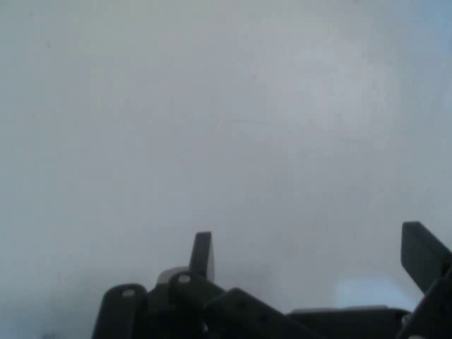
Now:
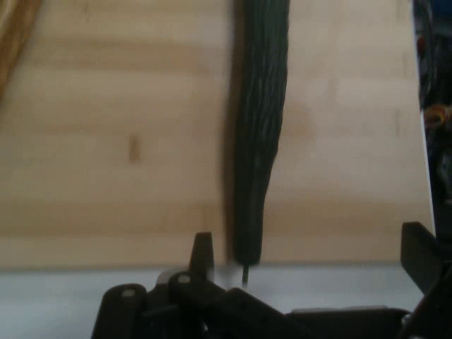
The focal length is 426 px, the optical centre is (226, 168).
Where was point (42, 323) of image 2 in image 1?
out of view
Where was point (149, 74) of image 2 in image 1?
out of view
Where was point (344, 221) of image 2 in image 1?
out of view
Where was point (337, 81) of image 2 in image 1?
out of view
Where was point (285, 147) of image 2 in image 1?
out of view
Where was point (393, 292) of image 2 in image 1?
out of view
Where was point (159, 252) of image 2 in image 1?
out of view
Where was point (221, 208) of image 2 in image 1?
out of view
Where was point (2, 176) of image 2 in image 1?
out of view
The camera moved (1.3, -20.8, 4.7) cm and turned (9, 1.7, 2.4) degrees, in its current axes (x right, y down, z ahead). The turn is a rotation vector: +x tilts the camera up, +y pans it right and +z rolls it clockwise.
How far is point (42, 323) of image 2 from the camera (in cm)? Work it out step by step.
Match in image 1: out of view, so can't triangulate
Depth ≈ 28.2 cm
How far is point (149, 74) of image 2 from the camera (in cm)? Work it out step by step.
Match in image 1: out of view, so can't triangulate
Depth ≈ 32.2 cm
